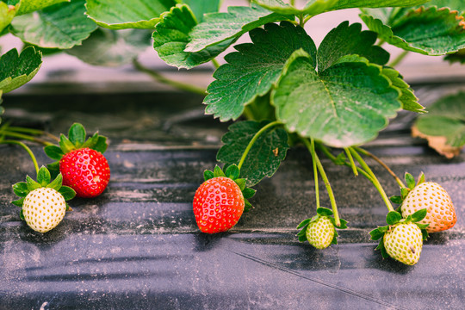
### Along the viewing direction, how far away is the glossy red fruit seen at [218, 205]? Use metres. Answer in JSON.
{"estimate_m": 0.361}

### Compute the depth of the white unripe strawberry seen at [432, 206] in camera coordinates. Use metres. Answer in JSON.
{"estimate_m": 0.371}

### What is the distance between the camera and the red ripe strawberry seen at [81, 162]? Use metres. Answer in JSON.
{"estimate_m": 0.390}

